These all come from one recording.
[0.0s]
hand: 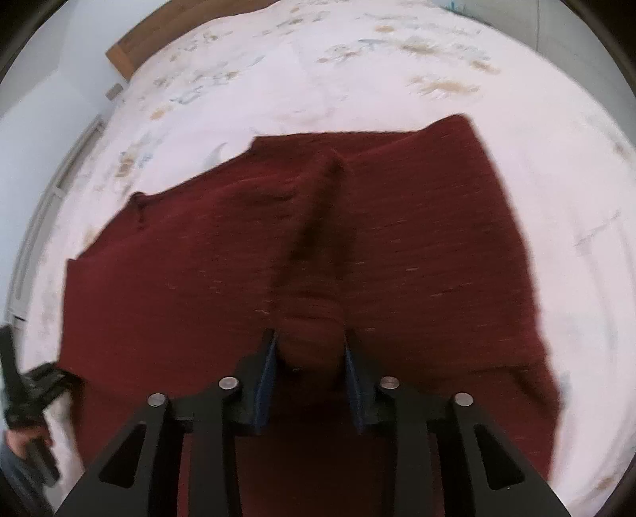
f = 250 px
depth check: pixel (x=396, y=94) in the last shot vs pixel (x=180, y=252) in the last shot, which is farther pixel (x=396, y=94) in the last shot
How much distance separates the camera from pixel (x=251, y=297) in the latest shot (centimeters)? 13.7 centimetres
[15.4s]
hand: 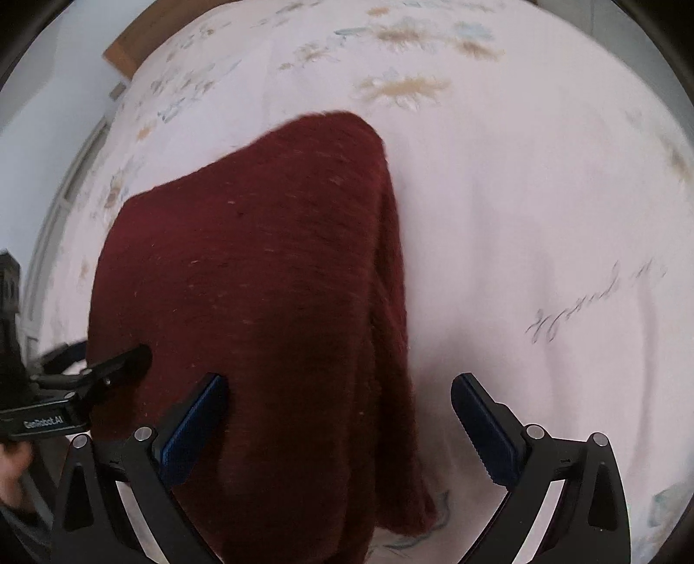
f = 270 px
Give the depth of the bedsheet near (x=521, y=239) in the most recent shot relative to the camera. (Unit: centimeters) 12.2 centimetres
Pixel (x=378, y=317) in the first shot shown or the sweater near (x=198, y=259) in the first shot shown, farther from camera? the sweater near (x=198, y=259) in the first shot shown
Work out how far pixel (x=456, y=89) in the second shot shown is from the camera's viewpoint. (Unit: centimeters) 15.9 centimetres
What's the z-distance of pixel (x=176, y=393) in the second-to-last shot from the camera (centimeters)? 13.8 centimetres
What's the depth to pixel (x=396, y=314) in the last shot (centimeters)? 12.3 centimetres
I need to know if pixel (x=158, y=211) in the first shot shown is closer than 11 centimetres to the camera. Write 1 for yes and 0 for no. 0
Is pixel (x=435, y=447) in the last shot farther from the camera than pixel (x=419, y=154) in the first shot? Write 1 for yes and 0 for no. 0
